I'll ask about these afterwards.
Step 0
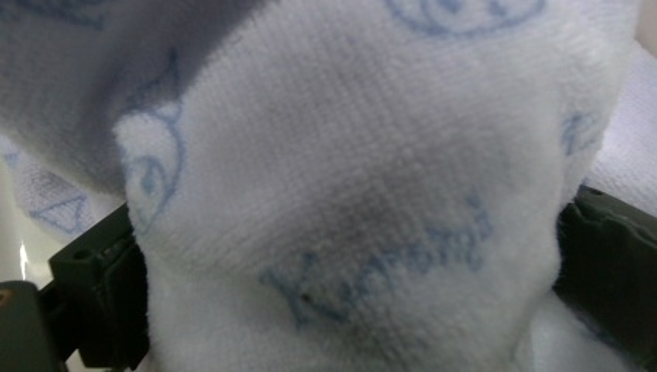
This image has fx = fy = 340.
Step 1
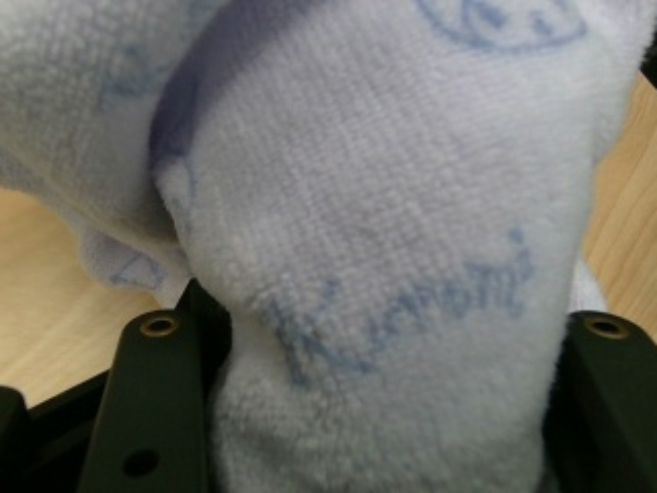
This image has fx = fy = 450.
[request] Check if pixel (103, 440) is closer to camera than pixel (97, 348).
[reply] Yes
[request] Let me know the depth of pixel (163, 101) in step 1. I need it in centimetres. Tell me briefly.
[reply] I'd say 6.1 centimeters.
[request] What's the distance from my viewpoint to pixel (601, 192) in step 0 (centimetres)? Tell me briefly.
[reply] About 7.7 centimeters.
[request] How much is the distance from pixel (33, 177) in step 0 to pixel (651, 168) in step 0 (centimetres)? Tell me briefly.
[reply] About 16.2 centimeters.
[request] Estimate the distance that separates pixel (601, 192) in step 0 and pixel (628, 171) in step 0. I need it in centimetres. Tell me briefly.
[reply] About 1.5 centimeters, straight-line.
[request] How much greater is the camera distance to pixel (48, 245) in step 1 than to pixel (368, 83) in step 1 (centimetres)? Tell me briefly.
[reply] Looks like 10.7 centimeters.
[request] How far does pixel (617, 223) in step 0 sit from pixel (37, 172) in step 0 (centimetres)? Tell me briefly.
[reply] Approximately 13.4 centimeters.
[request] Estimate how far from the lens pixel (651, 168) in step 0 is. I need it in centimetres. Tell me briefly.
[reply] Around 8.8 centimeters.
